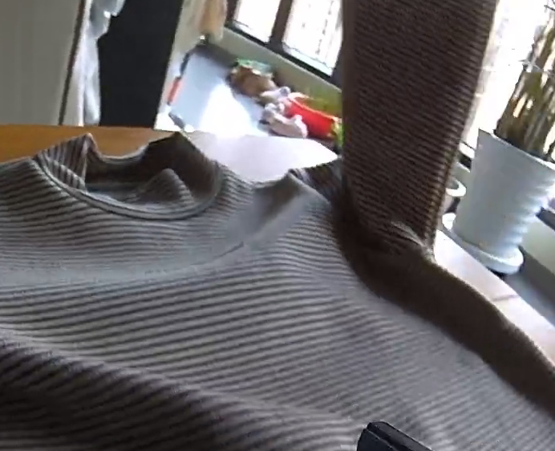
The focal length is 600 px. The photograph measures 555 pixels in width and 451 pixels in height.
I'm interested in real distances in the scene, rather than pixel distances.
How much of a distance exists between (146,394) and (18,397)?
0.043m

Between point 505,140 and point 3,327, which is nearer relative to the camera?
point 3,327

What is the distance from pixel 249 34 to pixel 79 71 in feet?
10.336

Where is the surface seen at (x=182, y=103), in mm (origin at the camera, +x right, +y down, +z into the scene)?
(-425, -564, 2713)

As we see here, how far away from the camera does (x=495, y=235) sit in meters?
1.895

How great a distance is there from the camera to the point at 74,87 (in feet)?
2.802

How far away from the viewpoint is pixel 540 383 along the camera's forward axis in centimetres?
25.0

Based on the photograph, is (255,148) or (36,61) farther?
(36,61)

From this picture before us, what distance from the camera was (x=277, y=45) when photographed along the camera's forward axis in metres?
3.603

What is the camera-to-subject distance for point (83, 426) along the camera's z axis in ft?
0.583

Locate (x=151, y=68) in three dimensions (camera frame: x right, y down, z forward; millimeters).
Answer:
(-296, -389, 1420)

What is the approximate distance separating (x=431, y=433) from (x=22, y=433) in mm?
148

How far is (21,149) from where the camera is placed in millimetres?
387

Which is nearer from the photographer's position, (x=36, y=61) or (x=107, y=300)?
(x=107, y=300)

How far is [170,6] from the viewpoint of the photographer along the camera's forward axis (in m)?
1.368

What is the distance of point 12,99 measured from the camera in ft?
2.502

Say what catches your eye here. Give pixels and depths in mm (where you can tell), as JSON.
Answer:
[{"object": "tall green plant", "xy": [547, 86], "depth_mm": 1775}, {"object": "grey-and-brown striped knit sweater", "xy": [163, 330]}, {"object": "beige fabric laundry box", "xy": [2, 17], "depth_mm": 702}]

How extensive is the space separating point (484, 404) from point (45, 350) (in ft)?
0.585
